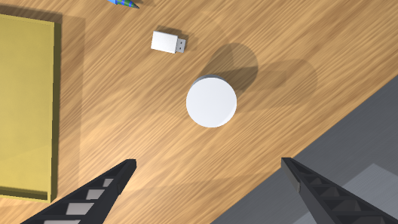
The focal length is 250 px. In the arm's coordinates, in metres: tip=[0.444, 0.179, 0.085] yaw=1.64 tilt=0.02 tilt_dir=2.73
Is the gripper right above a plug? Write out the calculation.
Plug: pixel (167, 42)
Spot straight below the gripper: (207, 113)
Error right in the picture ≈ -0.043 m
Error up in the picture ≈ 0.073 m
Picture right, in the arm's axes = (cos(yaw), sin(yaw)) = (cos(1.64), sin(1.64)) = (-0.069, 0.998)
Picture up, in the arm's axes = (-sin(yaw), cos(yaw)) = (-0.998, -0.069)
Move = error right × picture right + error up × picture up = -0.043 × (-0.069, 0.998) + 0.073 × (-0.998, -0.069) = (-0.070, -0.048) m
New position = tip + move = (0.444, 0.179) + (-0.070, -0.048) = (0.374, 0.131) m
Distance to move = √((-0.070)² + (-0.048)²) = 0.085 m
Lined up (within 0.02 m)? 0.085 ≥ 0.02, so no
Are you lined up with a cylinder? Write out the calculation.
Cylinder: pixel (211, 101)
Spot straight below the gripper: (207, 113)
Error right in the picture ≈ 0.004 m
Error up in the picture ≈ 0.014 m
Picture right, in the arm's axes = (cos(yaw), sin(yaw)) = (cos(1.64), sin(1.64)) = (-0.069, 0.998)
Picture up, in the arm's axes = (-sin(yaw), cos(yaw)) = (-0.998, -0.069)
Move = error right × picture right + error up × picture up = 0.004 × (-0.069, 0.998) + 0.014 × (-0.998, -0.069) = (-0.014, 0.003) m
New position = tip + move = (0.444, 0.179) + (-0.014, 0.003) = (0.430, 0.182) m
Distance to move = √((-0.014)² + 0.003²) = 0.014 m
Lined up (within 0.02 m)? 0.014 < 0.02, so yes
